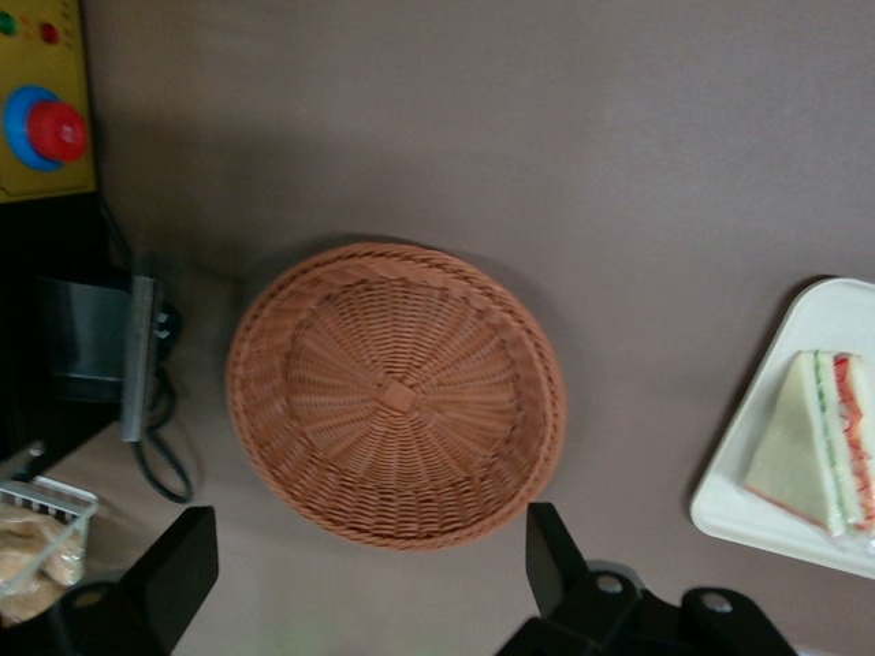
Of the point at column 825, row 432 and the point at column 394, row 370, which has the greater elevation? point at column 825, row 432
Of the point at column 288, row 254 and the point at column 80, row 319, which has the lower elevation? point at column 288, row 254
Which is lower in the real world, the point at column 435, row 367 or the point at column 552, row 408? point at column 435, row 367
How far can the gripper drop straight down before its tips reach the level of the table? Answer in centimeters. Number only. 31.5
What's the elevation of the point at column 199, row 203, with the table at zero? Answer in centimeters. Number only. 0.0
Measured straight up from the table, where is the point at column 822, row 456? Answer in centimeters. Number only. 6.6
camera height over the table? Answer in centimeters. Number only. 44.7
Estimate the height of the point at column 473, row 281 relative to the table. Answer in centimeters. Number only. 5.6
